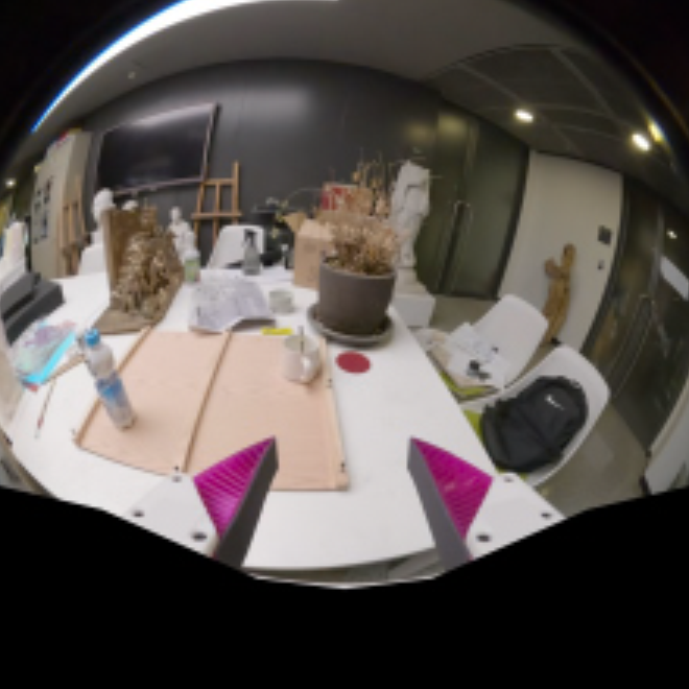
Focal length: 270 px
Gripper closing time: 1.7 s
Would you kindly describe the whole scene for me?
This looks like an art studio or workshop, with a table holding a board, a bottle, cups, papers and a potted dried plant. Statues, easels and a wall-mounted screen are in the background, and chairs stand to the right. Two gripper fingers reach in from the bottom of the view.
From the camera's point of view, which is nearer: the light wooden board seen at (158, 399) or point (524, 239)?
The light wooden board seen at (158, 399).
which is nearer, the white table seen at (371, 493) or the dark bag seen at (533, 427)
The white table.
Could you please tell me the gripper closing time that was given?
The gripper closing time given is 1.7 s.
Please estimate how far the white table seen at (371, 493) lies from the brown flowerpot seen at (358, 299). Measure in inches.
About 19.0 inches.
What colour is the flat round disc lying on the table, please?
Dark red
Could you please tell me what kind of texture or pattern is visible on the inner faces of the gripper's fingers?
The inner faces of the fingers have a pattern of fine parallel ridges.
